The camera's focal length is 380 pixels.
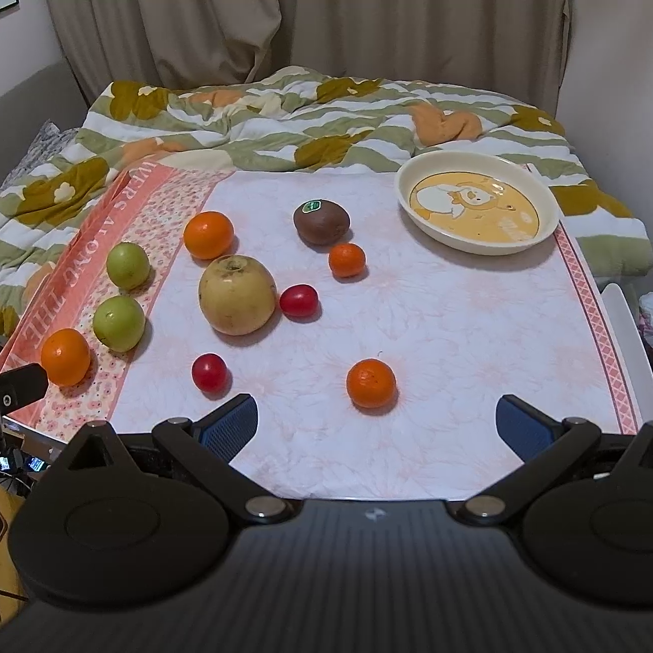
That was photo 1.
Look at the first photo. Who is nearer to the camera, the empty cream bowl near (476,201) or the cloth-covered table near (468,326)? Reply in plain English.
Between the empty cream bowl near (476,201) and the cloth-covered table near (468,326), the one more in the foreground is the cloth-covered table.
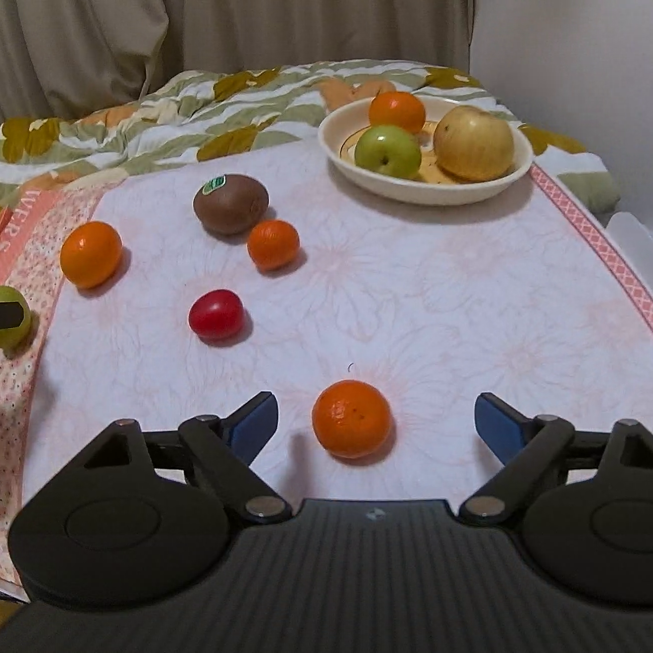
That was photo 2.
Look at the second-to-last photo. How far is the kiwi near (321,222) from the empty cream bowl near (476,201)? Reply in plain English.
The distance from the kiwi near (321,222) to the empty cream bowl near (476,201) is 20.0 cm.
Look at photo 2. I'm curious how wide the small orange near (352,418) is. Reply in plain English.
A grasp on the small orange near (352,418) requires a jaw opening of about 3.7 cm.
